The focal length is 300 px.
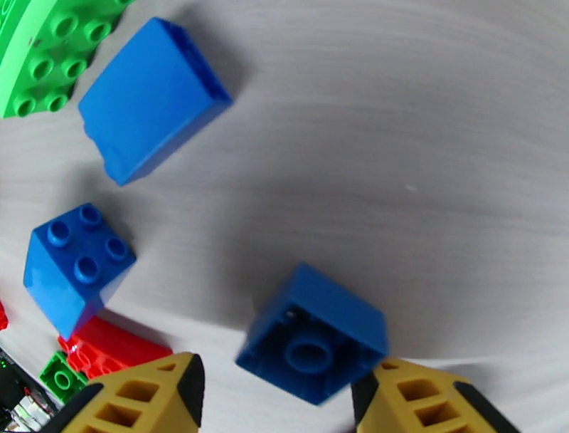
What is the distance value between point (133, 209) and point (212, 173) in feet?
0.112

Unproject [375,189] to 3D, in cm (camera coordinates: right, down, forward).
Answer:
(2.4, -0.8, 7.7)

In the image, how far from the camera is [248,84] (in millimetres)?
74

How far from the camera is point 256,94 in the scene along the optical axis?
0.074 metres

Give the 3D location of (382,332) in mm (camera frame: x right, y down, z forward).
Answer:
(27, 31, 75)

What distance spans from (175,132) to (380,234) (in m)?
0.060

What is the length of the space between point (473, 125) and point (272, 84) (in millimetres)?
55

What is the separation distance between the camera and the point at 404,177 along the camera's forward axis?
74 mm

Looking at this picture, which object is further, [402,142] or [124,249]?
[124,249]

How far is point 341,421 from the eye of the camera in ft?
0.367

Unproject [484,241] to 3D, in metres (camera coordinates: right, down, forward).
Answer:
(0.060, 0.006, 0.074)

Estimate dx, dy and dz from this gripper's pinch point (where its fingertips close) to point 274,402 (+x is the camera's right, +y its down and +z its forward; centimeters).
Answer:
(-0.6, 3.2, 2.4)

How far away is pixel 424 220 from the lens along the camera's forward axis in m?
0.076

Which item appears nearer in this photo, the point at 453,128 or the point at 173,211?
the point at 453,128

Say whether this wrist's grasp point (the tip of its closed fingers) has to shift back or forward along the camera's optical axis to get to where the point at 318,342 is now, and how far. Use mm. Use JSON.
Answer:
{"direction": "back", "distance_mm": 19}

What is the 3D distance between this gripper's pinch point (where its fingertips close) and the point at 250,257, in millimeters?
39

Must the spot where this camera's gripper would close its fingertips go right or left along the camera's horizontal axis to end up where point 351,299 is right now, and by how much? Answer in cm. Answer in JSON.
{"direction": "right", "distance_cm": 1.8}

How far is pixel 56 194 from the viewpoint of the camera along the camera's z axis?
10.1 centimetres

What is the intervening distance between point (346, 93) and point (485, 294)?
3.01 inches

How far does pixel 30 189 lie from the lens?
0.106 m

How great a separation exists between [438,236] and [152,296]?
0.336ft

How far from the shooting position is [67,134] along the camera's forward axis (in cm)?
9.0

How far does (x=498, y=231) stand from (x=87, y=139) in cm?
14.2

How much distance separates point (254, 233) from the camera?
88 millimetres

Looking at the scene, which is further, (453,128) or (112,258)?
(112,258)
